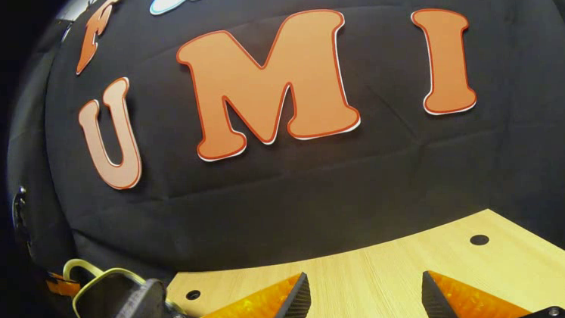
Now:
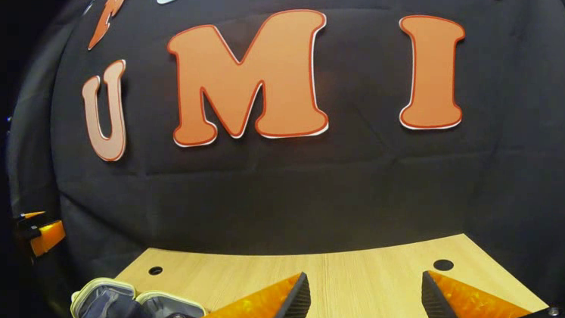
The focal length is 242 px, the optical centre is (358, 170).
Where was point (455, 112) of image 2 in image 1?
[470, 95]
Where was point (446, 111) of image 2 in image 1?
[463, 95]
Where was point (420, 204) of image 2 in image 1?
[449, 186]
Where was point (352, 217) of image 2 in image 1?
[390, 207]
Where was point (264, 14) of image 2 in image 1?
[279, 16]
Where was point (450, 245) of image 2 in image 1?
[480, 221]
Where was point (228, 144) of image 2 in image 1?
[259, 152]
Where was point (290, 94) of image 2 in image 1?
[319, 93]
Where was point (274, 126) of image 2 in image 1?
[307, 126]
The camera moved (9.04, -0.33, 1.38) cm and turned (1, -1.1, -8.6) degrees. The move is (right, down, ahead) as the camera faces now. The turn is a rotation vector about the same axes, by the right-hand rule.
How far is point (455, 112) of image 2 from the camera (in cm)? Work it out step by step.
In image 1: (470, 95)
Lens distortion: too large to triangulate
Depth ≈ 51.9 cm
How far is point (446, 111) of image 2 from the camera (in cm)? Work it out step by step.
In image 1: (463, 95)
Lens distortion: too large to triangulate
Depth ≈ 51.4 cm
